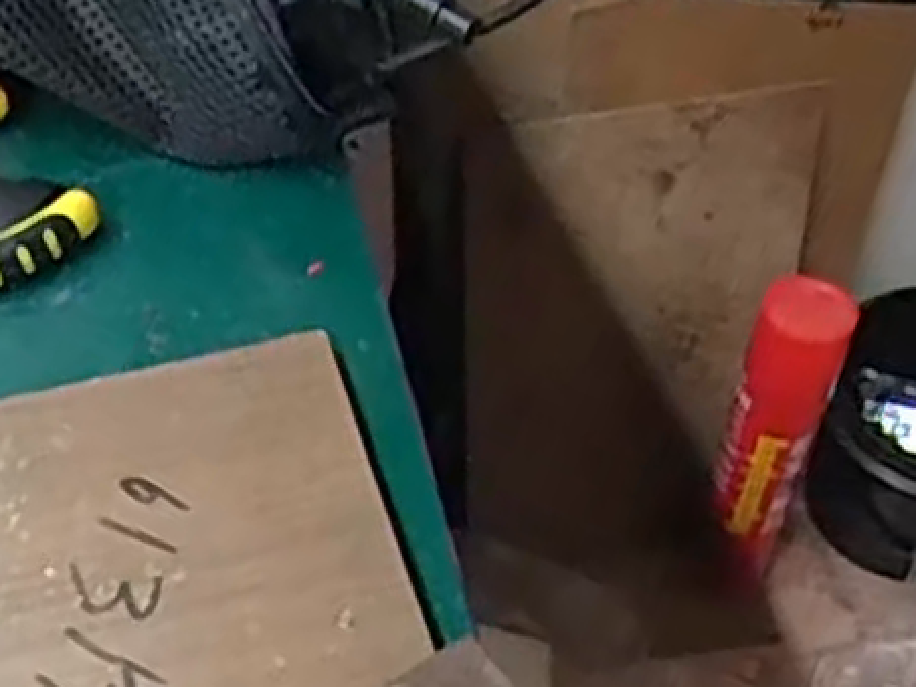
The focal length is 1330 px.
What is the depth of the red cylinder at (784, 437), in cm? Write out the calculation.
Opposite edges: (829, 281), (739, 555)
Real span ≈ 21.6 cm
Span in the image = √((829 - 739)² + (555 - 281)²) = 288 px
Depth = focal length × real span / span in the image = 1330 × 21.6 / 288 = 99.8 cm
